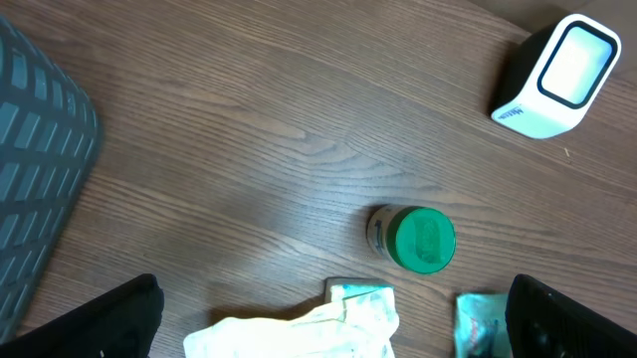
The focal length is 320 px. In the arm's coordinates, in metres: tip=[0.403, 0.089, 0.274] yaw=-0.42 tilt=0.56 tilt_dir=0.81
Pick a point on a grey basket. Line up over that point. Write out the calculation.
Grey basket: at (50, 123)
Going straight down, the gripper lands at: (268, 226)
Offset right in the image ~ -0.158 m
Offset up in the image ~ 0.079 m
Image right, in the arm's axes = (cos(yaw), sin(yaw)) = (cos(-0.42), sin(-0.42)) = (0.913, -0.408)
Image up, in the arm's axes = (-sin(yaw), cos(yaw)) = (0.408, 0.913)
Move = offset right * image right + offset up * image up = -0.158 * (0.913, -0.408) + 0.079 * (0.408, 0.913) = (-0.112, 0.137) m
New position = tip + move = (0.403, 0.089) + (-0.112, 0.137) = (0.291, 0.226) m
Distance to move = sqrt((-0.112)**2 + 0.137**2) = 0.177 m
Lined up to begin with (within 0.02 m)? 0.177 >= 0.02, so no
